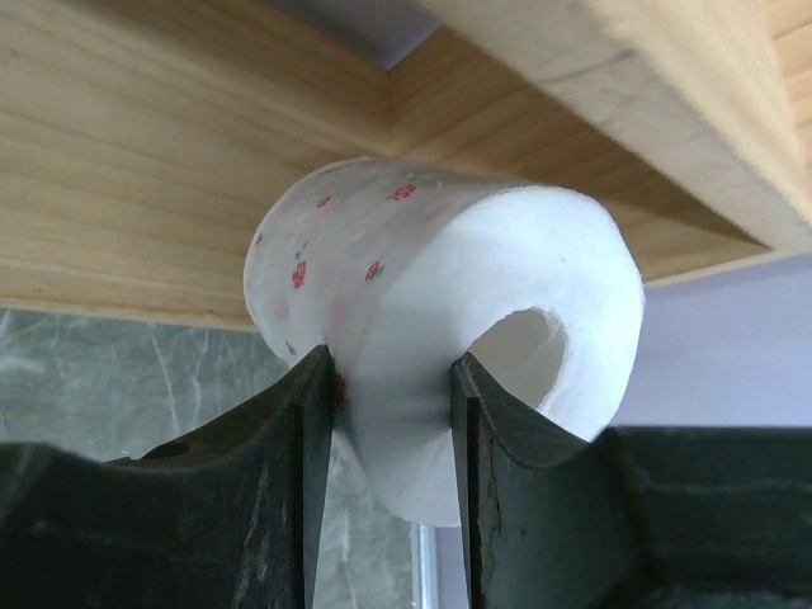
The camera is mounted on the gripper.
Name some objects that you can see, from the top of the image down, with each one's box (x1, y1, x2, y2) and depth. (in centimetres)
- wooden shelf: [0, 0, 812, 329]; 23.2 cm
- wooden shelf: [420, 0, 812, 249]; 9.1 cm

